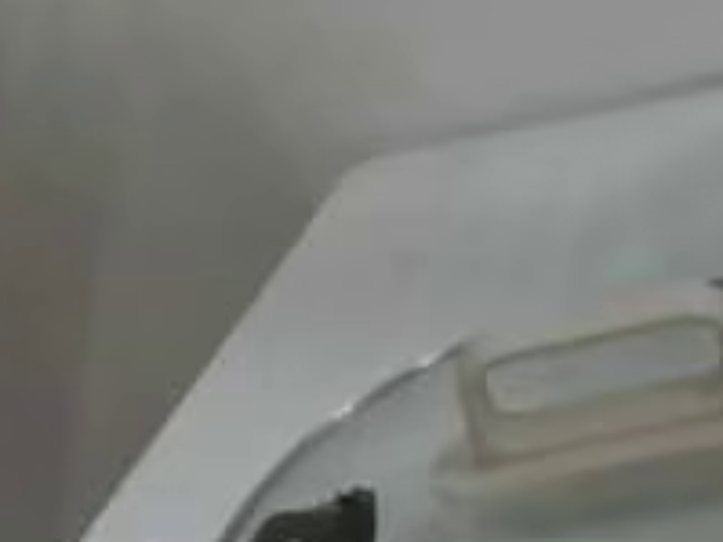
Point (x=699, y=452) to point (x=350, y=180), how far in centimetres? 42.1 cm.
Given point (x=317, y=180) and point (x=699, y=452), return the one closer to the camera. Point (x=699, y=452).
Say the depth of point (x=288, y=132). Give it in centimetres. 82.2 cm.
